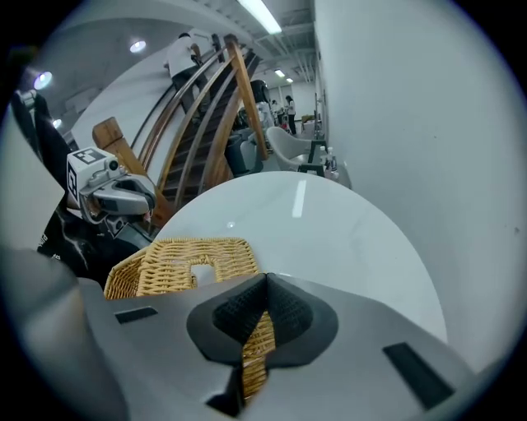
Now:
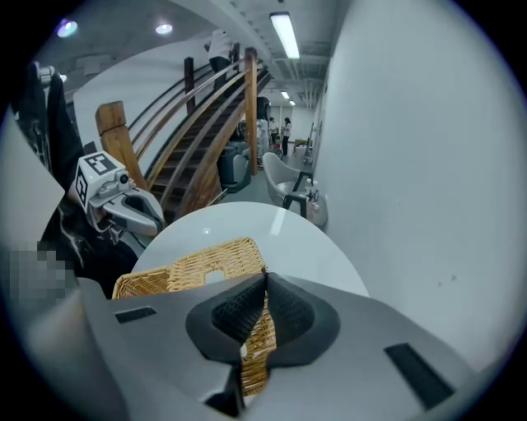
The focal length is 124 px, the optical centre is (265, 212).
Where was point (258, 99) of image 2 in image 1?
[253, 83]
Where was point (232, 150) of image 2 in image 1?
[237, 138]
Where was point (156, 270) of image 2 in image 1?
[138, 254]
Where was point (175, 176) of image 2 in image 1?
[184, 175]
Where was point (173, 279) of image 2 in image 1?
[149, 260]
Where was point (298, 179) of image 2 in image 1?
[311, 150]
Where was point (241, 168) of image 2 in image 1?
[250, 154]
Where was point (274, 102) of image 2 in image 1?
[271, 84]
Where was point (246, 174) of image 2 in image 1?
[257, 160]
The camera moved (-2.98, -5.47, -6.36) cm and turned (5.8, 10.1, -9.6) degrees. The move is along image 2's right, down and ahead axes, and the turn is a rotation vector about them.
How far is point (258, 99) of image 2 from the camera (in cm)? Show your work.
Same point in image 1: (253, 83)
Lens distortion: too large to triangulate
Depth by eye: about 277.3 cm
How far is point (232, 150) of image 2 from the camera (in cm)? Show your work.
Same point in image 1: (237, 138)
Lens distortion: too large to triangulate
Depth by eye: about 172.2 cm
